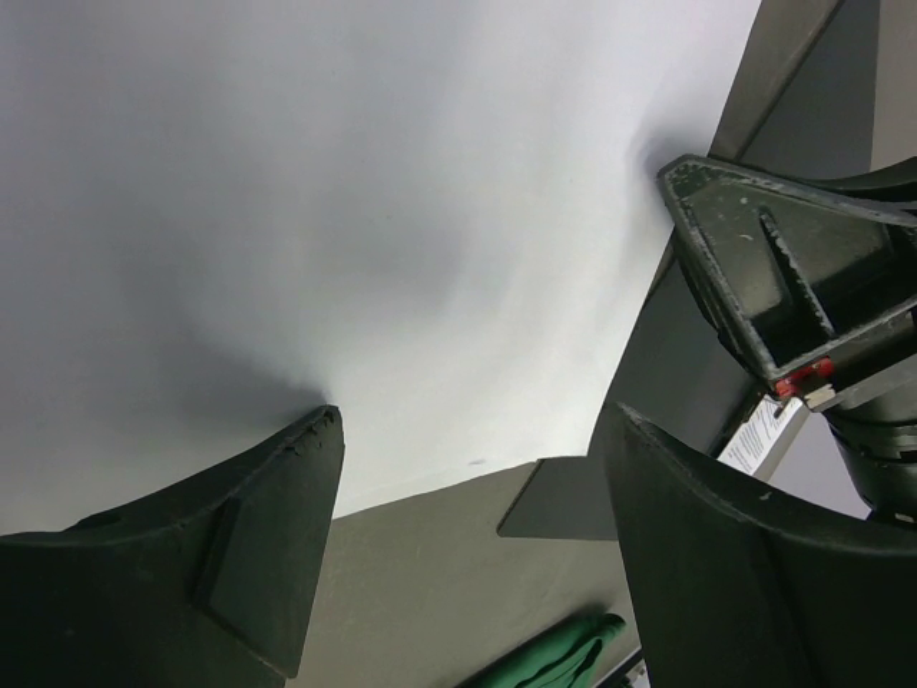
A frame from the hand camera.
<question>Left or right of the claw is the white sheet at pixel 358,188?</question>
<answer>left</answer>
